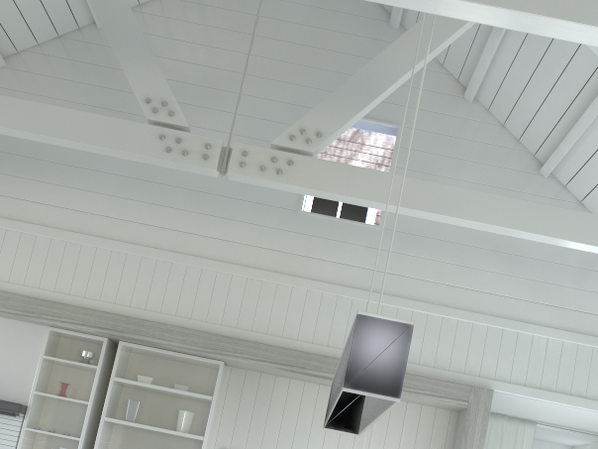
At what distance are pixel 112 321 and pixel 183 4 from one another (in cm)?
306

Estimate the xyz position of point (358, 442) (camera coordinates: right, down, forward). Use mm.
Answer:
(539, 1951, 7672)

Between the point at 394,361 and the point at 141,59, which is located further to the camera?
the point at 141,59

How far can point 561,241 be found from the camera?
217 inches

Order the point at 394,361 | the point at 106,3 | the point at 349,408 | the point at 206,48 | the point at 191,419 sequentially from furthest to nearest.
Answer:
the point at 206,48 → the point at 191,419 → the point at 106,3 → the point at 349,408 → the point at 394,361

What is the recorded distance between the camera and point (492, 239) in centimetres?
788

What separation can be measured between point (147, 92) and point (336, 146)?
6262 mm

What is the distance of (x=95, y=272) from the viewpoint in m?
7.77

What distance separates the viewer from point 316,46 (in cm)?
841

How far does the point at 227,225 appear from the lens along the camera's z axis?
25.9 ft

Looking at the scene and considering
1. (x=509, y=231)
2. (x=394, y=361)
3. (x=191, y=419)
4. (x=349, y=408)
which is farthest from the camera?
(x=191, y=419)

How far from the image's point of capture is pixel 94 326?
24.7ft

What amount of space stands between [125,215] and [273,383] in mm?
1998

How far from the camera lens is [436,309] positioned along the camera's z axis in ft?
25.2

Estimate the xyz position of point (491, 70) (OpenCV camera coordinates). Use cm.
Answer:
(165, -130, 773)

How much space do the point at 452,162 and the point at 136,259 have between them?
9.80ft

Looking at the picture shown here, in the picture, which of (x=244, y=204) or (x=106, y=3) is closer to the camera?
(x=106, y=3)

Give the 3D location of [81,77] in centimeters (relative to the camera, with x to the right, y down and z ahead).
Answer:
(-198, -131, 830)

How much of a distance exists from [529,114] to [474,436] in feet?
9.23

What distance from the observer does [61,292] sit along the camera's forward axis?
7.71 m

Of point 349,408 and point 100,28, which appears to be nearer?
point 349,408

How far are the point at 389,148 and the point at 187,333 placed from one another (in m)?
5.21

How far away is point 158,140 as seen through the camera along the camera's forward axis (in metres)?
5.66
